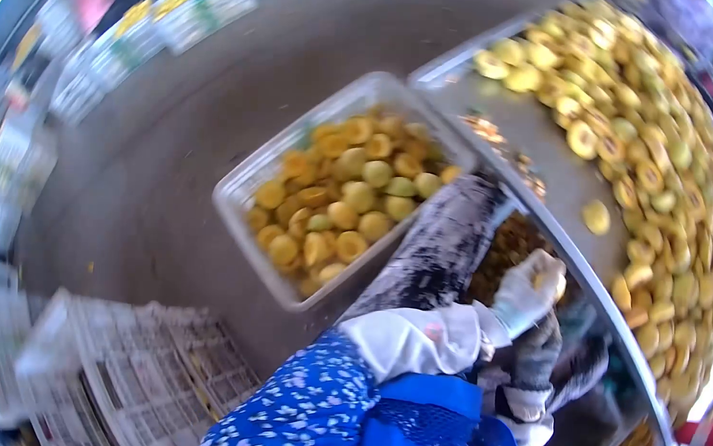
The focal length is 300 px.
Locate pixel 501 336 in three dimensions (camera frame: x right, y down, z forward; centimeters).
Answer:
(17.1, 13.7, 30.3)

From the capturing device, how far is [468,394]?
248mm

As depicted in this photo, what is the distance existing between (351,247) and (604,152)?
0.564 meters

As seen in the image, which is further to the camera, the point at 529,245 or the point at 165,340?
the point at 529,245

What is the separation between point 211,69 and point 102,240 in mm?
903

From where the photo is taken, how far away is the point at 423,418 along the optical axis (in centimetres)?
21.8

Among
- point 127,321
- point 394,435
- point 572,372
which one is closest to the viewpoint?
point 394,435

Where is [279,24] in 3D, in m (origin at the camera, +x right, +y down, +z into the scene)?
(-0.395, -0.990, 1.193)

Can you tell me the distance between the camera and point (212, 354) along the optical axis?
642 millimetres

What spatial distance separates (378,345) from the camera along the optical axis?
0.302 metres

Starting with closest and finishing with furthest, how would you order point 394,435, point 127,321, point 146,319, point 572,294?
point 394,435 < point 127,321 < point 146,319 < point 572,294

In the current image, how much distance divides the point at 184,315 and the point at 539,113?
953 mm

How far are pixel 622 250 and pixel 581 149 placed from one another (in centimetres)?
21.9

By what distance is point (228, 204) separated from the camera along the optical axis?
622mm

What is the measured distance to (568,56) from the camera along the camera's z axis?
45.0cm

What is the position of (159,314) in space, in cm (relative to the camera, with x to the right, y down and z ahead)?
(-45.5, 21.7, 54.7)

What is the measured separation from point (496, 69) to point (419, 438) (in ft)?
1.930

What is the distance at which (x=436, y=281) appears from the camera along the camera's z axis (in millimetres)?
442

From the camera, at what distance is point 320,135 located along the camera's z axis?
69.8cm

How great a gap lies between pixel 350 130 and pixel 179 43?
3.939 ft

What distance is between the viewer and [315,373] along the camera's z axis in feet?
0.763

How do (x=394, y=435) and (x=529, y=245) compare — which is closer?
(x=394, y=435)

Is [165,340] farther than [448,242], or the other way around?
[165,340]
